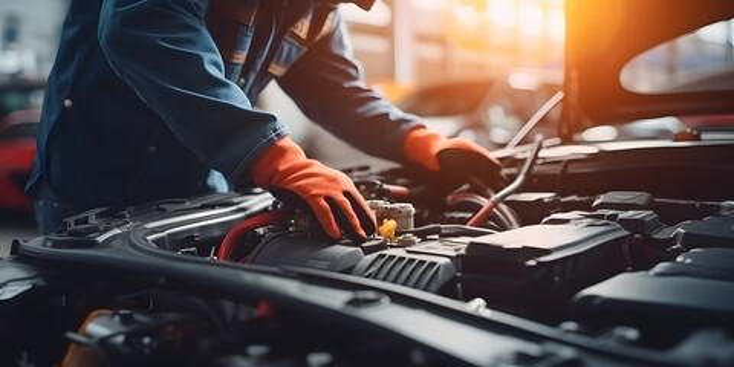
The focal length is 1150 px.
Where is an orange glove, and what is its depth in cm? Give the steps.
Position in the image: (314, 190)
Opposite edges: (262, 155), (373, 231)
Size in pixels = sqrt((373 - 262)**2 + (231 - 155)**2) = 135 px
Actual size ~ 21.0 cm
Depth = focal length * actual size / size in pixels = 1150 * 21.0 / 135 = 178.9 cm
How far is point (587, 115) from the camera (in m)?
2.354
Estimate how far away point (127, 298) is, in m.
1.696
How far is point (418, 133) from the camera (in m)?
2.295
